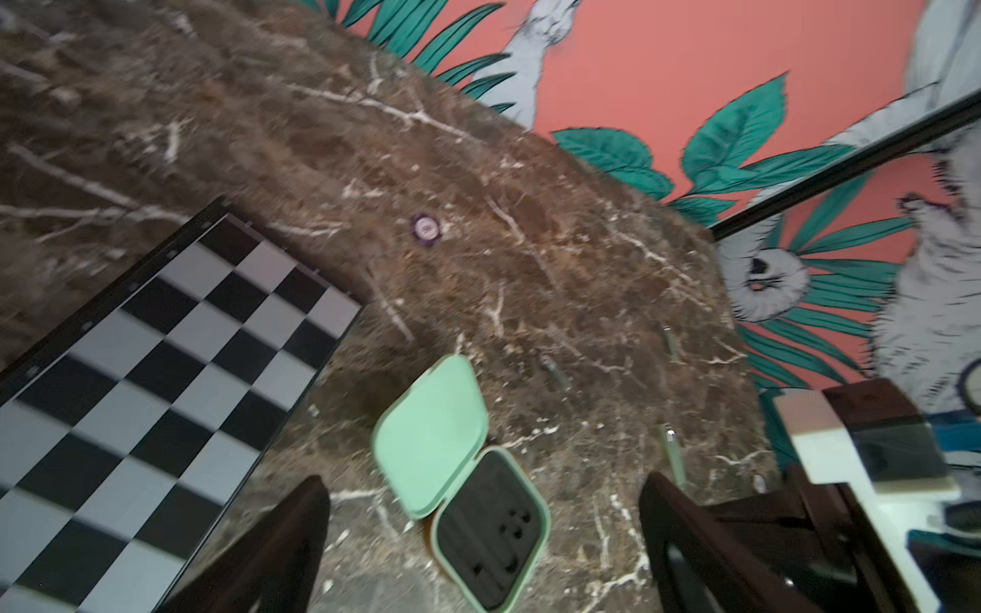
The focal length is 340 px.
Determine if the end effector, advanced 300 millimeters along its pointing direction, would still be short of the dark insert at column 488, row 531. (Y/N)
N.
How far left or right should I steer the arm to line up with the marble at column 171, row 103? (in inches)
Looks like 11.1 inches left.
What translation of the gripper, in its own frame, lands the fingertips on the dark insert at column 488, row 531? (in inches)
Using the gripper's own axes, the move from the fingertips to the dark insert at column 488, row 531 is 0.3 inches right, 9.5 inches down and 5.2 inches forward.
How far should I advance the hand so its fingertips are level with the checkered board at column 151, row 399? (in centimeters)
10.8 centimeters.
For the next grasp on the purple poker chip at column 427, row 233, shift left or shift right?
Looks like left.
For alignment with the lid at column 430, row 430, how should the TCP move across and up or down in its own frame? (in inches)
In the gripper frame, pointing the fingers straight at the lid at column 430, row 430 calls for a shift of 1.7 inches left and 5.4 inches down.
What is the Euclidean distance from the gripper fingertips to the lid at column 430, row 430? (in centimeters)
That's about 20.6 centimeters.
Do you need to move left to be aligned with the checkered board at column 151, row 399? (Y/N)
Y.
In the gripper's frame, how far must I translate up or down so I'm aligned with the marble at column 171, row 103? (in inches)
The TCP, moving up or down in the gripper's frame to center on the marble at column 171, row 103, needs to go 3.7 inches up.
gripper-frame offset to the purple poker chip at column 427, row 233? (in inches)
The gripper should go 2.5 inches left, 1.3 inches down and 13.3 inches forward.
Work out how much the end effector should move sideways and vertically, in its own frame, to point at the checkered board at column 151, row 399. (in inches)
In the tool frame, pointing the fingers straight at the checkered board at column 151, row 399 calls for a shift of 8.4 inches left and 2.6 inches down.
